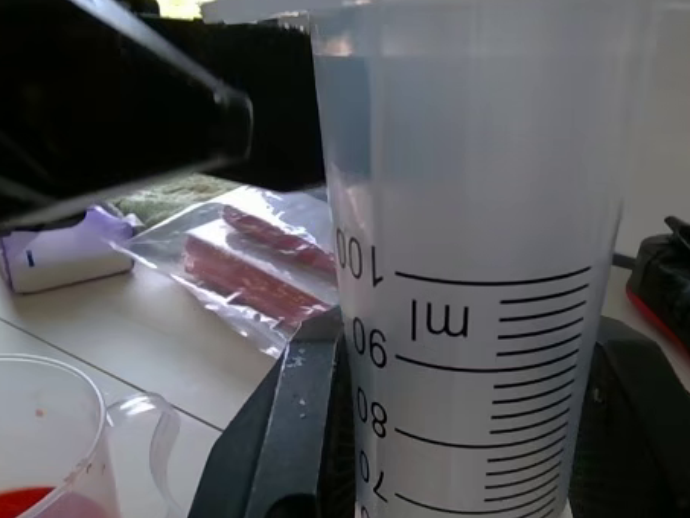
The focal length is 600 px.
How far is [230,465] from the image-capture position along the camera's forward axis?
2.42 inches

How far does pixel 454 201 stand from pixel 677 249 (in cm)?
45.6

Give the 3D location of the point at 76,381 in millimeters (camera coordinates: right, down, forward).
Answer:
(-88, 40, 197)

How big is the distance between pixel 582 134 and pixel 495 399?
3.0cm

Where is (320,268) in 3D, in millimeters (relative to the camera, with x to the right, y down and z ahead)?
(-17, 7, 419)

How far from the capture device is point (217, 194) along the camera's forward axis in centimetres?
48.9

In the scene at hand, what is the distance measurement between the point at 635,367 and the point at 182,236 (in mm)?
425

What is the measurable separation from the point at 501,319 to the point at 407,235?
14 mm

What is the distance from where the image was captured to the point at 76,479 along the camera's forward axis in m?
0.17

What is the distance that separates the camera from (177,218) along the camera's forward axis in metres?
0.47

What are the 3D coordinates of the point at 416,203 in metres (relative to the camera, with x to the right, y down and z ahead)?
(0.007, -0.006, 0.062)

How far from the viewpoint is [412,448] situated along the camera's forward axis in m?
0.07

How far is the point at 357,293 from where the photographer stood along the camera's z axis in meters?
0.07

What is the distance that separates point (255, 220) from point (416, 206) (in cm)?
40.0

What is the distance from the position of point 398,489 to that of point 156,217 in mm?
517

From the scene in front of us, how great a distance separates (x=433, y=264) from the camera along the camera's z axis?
63 mm

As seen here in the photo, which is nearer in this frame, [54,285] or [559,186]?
[559,186]

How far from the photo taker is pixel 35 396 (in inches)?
8.06

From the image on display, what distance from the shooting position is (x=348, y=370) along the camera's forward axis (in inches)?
3.06

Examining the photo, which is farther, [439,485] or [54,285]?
[54,285]
